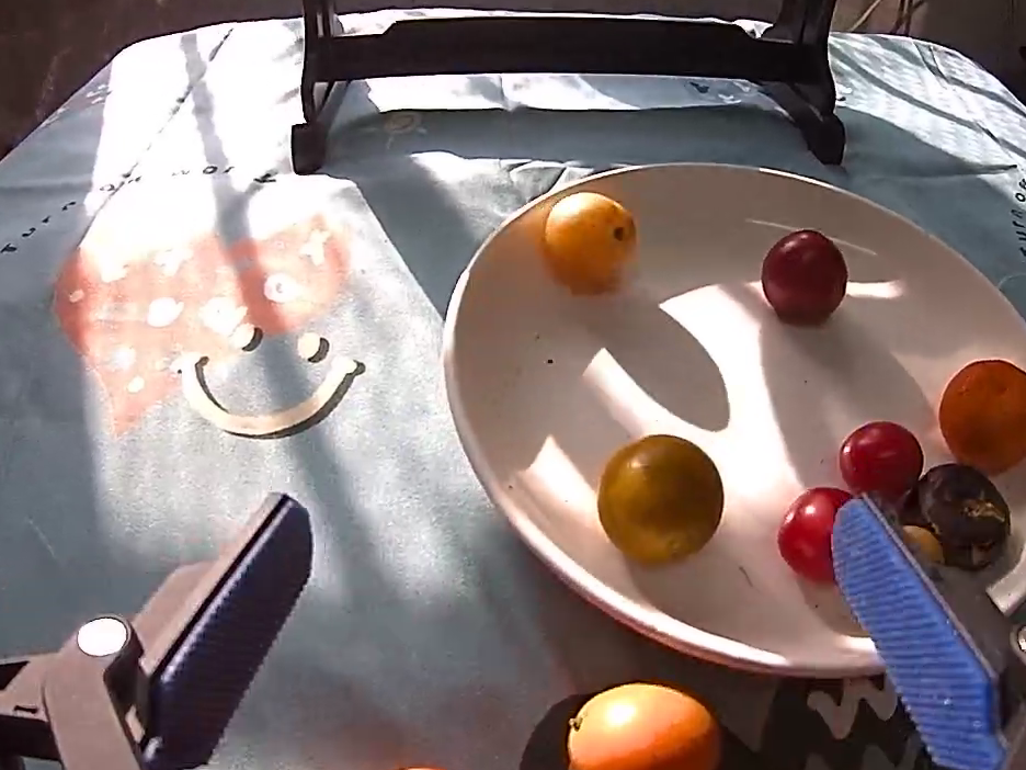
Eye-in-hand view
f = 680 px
In the real world, how wide is the big yellow fruit at <591, 234>?
a. 1.6in
b. 2.8in
c. 4.9in
a

How much distance separates the camera from the white plate?
a. 10.4in
b. 18.2in
c. 5.9in
a

